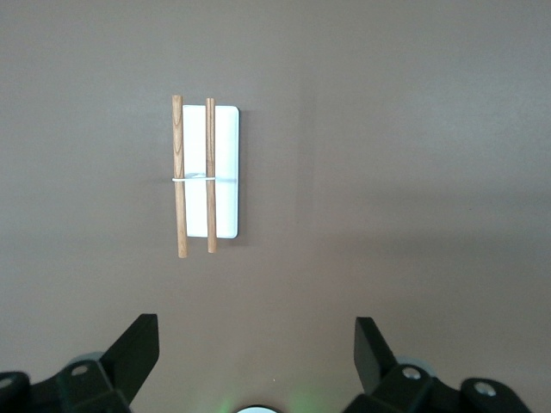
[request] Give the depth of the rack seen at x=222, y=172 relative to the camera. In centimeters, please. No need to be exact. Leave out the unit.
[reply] 60
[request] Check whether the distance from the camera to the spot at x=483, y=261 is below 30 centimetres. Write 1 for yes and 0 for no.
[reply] 0
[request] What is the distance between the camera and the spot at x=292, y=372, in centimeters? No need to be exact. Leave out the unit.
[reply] 68
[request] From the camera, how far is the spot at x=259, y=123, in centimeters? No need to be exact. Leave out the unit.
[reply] 59
